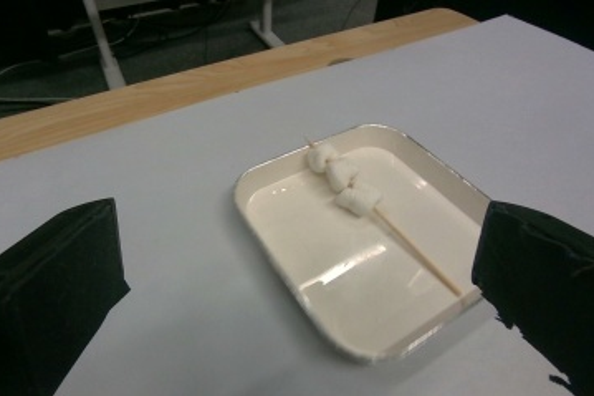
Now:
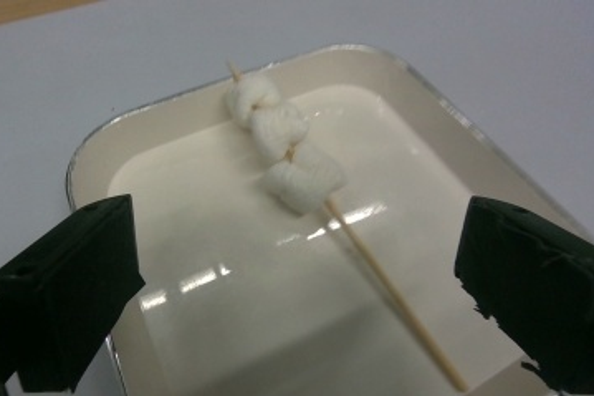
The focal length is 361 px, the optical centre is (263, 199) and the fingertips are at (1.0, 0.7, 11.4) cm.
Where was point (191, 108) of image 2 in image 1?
[288, 162]
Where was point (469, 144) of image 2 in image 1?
[447, 177]
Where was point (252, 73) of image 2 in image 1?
[321, 142]
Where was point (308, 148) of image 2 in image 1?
[361, 180]
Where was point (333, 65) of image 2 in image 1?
[363, 136]
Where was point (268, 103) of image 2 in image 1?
[334, 158]
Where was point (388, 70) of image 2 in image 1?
[394, 137]
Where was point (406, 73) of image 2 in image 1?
[406, 139]
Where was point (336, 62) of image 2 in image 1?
[365, 134]
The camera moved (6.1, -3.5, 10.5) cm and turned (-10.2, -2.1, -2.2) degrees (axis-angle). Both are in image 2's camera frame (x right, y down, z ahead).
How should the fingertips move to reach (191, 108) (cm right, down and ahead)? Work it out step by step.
Same point in image 1: (288, 162)
Lens distortion: small
With the camera's turn undone = (288, 162) rotated by (10.2, 2.1, 2.2) degrees = (305, 96)
Shift in x = 305 - 191 = 114 px
Pixels from centre = 305 - 263 = 42 px
Depth = (focal length · move right - pixels from centre · move ahead) / shift = (361 · 6.1 - 42 · 10.5) / 114 = (2202.1 - 441) / 114 = 1761.1 / 114 = 15.4 cm
Right of the camera = (x - centre x) · depth / focal length = (191 - 263) · 15.4 / 361 = -3.1 cm
Down from the camera = (y - centre y) · depth / focal length = (108 - 199) · 15.4 / 361 = -3.9 cm
Offset = (right, down, depth) - fingertips = (-3.1, -3.9, 15.4) - (1.0, 0.7, 11.4) = (-4.1, -4.6, 4.0) cm
Between the fingers? no
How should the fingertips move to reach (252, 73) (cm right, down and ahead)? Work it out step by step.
Same point in image 1: (321, 142)
Lens distortion: small
With the camera's turn undone = (321, 142) rotated by (10.2, 2.1, 2.2) degrees = (341, 76)
Shift in x = 341 - 252 = 89 px
Pixels from centre = 341 - 263 = 78 px
Depth = (focal length · move right - pixels from centre · move ahead) / shift = (361 · 6.1 - 78 · 10.5) / 89 = (2202.1 - 819) / 89 = 1383.1 / 89 = 15.5 cm
Right of the camera = (x - centre x) · depth / focal length = (252 - 263) · 15.5 / 361 = -0.5 cm
Down from the camera = (y - centre y) · depth / focal length = (73 - 199) · 15.5 / 361 = -5.4 cm
Offset = (right, down, depth) - fingertips = (-0.5, -5.4, 15.5) - (1.0, 0.7, 11.4) = (-1.5, -6.1, 4.1) cm
Between the fingers? no
